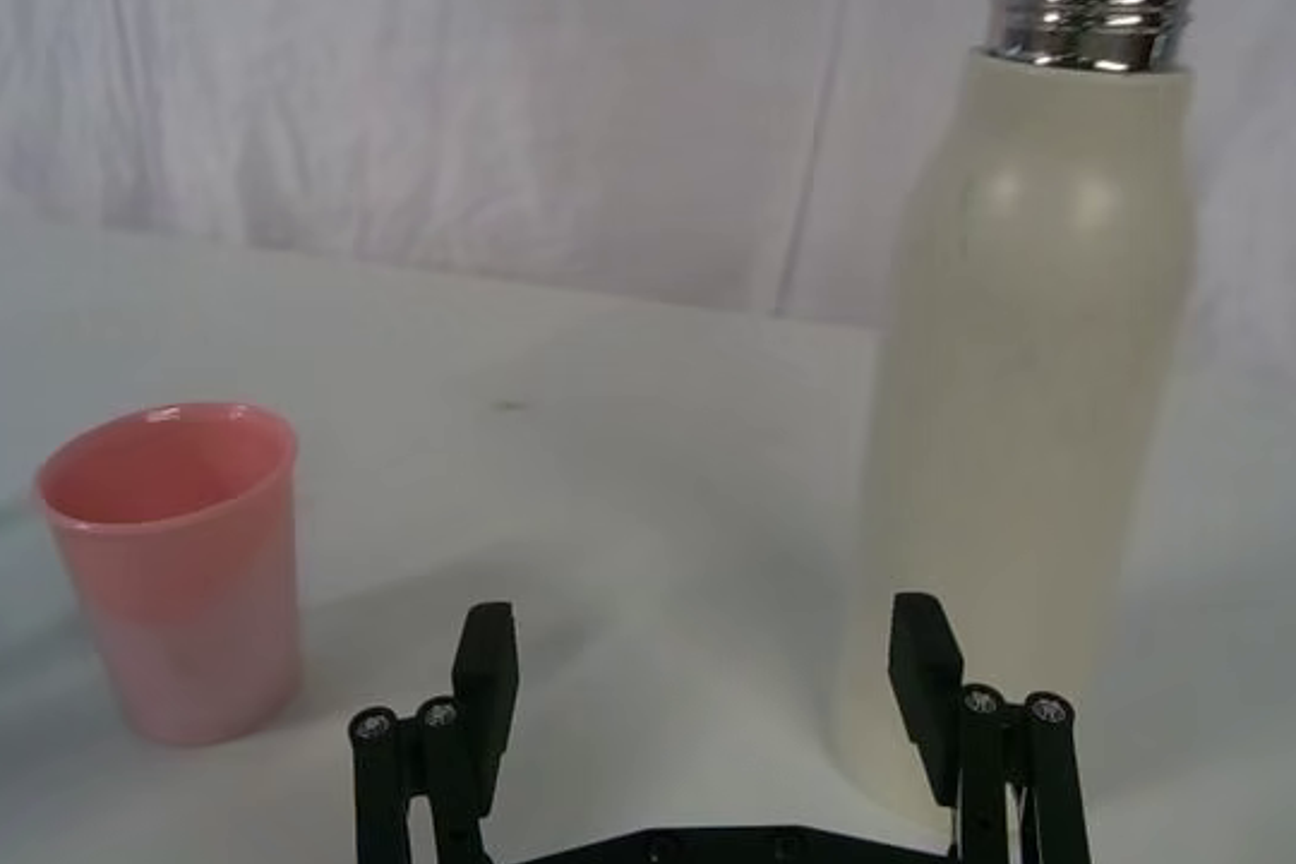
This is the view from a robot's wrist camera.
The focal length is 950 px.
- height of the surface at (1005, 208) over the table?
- 17.5 cm
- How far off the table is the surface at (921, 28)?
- 17.5 cm
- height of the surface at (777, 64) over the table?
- 14.8 cm
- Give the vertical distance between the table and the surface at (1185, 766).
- 0.0 cm
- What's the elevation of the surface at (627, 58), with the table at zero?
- 14.5 cm
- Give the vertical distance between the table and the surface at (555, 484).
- 0.0 cm
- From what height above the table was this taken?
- 22.7 cm
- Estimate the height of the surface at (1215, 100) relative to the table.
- 14.6 cm
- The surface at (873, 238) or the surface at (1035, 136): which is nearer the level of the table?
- The surface at (873, 238)
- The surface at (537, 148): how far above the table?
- 7.9 cm
